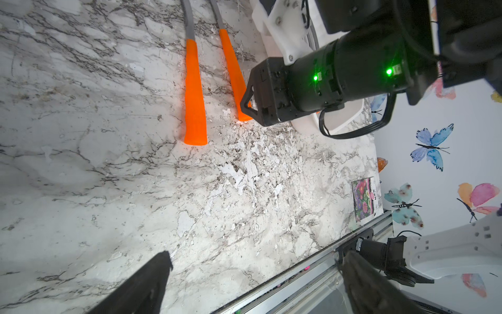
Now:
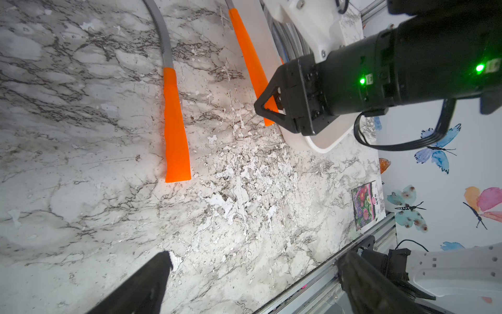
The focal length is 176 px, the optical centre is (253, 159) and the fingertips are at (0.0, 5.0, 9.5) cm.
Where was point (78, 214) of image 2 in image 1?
[103, 160]
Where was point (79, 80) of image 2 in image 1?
[111, 39]
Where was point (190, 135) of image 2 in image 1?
[207, 105]
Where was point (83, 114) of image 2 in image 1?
[113, 69]
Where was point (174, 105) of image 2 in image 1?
[194, 73]
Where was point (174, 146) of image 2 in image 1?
[193, 111]
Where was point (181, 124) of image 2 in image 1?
[200, 92]
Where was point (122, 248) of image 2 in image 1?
[141, 199]
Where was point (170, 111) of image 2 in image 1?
[191, 79]
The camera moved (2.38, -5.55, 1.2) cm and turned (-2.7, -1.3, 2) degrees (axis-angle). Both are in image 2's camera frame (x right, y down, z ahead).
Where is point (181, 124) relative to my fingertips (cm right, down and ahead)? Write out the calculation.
In image 1: (200, 92)
Lens distortion: small
With the camera's turn undone = (200, 92) rotated by (2.7, 1.3, -2) degrees = (201, 85)
Shift in y = 85 − 124 = -39 px
Pixels from centre = 85 − 159 = -74 px
Depth = (focal length × move down − pixels from centre × move ahead) / shift = (176 × (-5.55) − (-74) × 1.2) / (-39) = (-976.8 − (-88.8)) / (-39) = -888 / (-39) = 22.8 cm
Right of the camera ≈ -9.3 cm
Down from the camera ≈ -4.3 cm
From the fingertips = (right, down, depth) − fingertips = (-9.3, -4.3, 22.8) − (0.0, 5.0, 9.5) = (-9.3, -9.3, 13.3) cm
Is that point where the fingertips would close? no
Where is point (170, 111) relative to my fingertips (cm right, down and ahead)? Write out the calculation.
In image 1: (191, 79)
Lens distortion: small
With the camera's turn undone = (191, 79) rotated by (2.7, 1.3, -2) degrees = (191, 72)
Shift in y = 72 − 111 = -39 px
Pixels from centre = 72 − 159 = -87 px
Depth = (focal length × move down − pixels from centre × move ahead) / shift = (176 × (-5.55) − (-87) × 1.2) / (-39) = (-976.8 − (-104.4)) / (-39) = -872.4 / (-39) = 22.4 cm
Right of the camera ≈ -10.5 cm
Down from the camera ≈ -5.8 cm
From the fingertips = (right, down, depth) − fingertips = (-10.5, -5.8, 22.4) − (0.0, 5.0, 9.5) = (-10.5, -10.8, 12.9) cm
Is that point where the fingertips would close? no
